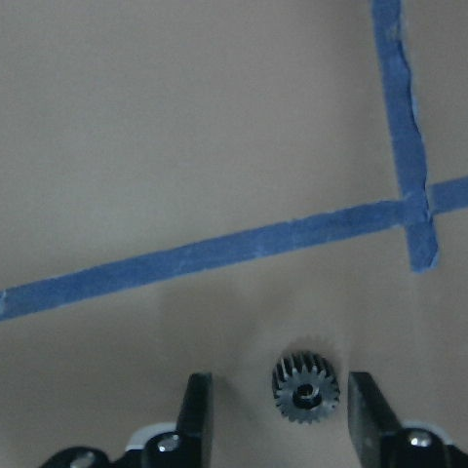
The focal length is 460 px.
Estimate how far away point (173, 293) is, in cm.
15.8
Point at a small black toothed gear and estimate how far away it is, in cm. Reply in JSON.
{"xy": [305, 389], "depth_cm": 16.7}
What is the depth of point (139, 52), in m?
0.135
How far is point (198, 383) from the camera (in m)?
0.149
